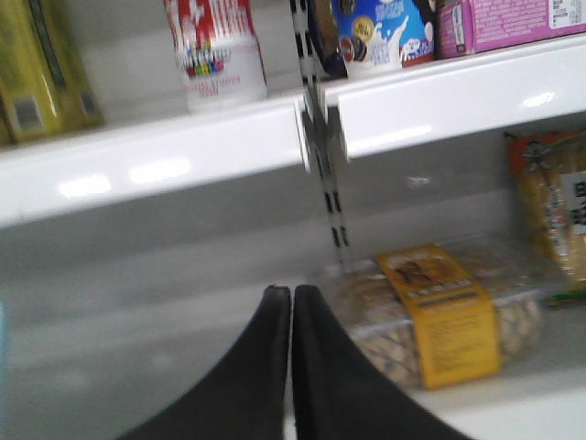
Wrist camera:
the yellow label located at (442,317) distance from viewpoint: 40.8 cm.
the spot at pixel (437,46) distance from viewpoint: 34.8 cm.
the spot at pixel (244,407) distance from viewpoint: 6.6 cm.
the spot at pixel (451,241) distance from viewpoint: 56.8 cm.
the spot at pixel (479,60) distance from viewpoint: 20.6 cm.
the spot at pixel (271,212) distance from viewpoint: 61.8 cm.
